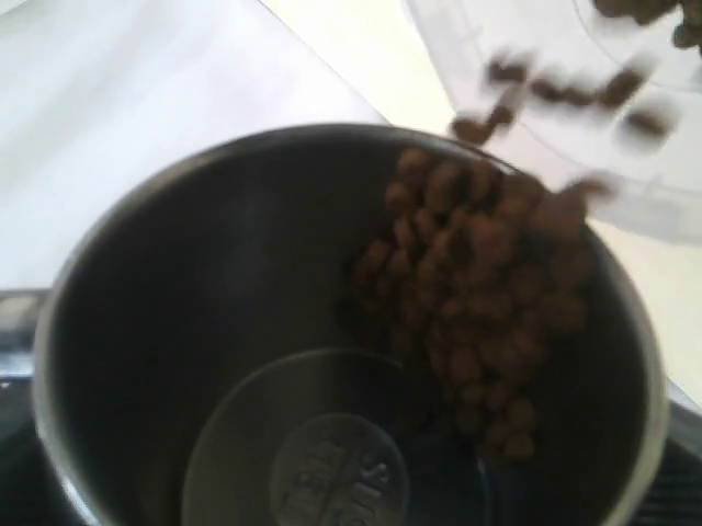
* **camera proximity point <383, 52> vs point <55, 248>:** Point <383, 52>.
* **point <363, 55> depth (from camera):** 52 centimetres.
* **estimated depth of point <171, 37>:** 65 centimetres.
* **depth to point <54, 47>:** 64 centimetres.
* **sensor-to-point <361, 95> distance:** 60 centimetres.
* **range to point <83, 139>:** 61 centimetres.
* **distance point <171, 37> to point <363, 55>:** 27 centimetres.
